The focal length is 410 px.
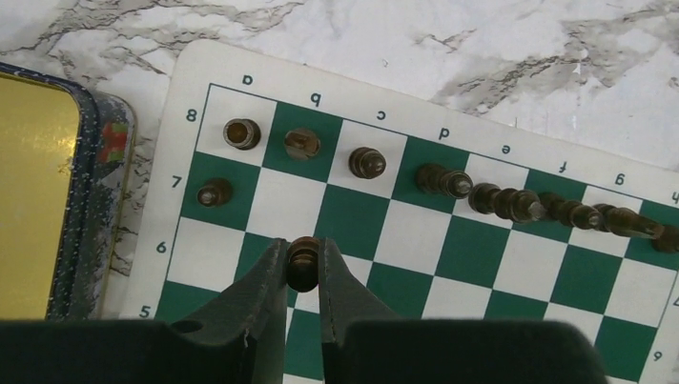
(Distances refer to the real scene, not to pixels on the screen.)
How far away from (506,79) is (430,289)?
0.127 meters

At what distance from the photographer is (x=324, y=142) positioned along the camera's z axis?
0.747 ft

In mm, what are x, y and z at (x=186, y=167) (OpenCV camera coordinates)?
(-83, -13, 221)

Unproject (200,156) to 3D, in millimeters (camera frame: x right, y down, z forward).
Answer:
(-75, -19, 221)

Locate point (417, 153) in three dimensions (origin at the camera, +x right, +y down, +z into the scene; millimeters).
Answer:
(43, -21, 234)

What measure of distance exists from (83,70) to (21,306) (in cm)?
13.2

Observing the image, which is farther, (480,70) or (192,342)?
(480,70)

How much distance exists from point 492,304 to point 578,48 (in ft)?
0.510

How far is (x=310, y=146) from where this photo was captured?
192mm

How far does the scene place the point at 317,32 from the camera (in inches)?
8.76

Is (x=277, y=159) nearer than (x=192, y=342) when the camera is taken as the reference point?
No

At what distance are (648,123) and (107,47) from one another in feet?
1.009

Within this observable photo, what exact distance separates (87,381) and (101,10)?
0.771 ft

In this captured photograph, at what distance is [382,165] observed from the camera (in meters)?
0.193

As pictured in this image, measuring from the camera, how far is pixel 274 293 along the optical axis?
96 mm

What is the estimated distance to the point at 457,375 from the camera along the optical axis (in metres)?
0.032

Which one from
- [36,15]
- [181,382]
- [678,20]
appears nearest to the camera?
[181,382]

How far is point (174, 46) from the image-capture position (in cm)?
21.5

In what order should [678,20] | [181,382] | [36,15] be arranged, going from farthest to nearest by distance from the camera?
[678,20]
[36,15]
[181,382]

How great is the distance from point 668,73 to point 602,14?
2.12 inches

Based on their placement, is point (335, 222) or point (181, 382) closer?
point (181, 382)

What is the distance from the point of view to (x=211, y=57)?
0.217 metres

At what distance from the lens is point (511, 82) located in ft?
0.775
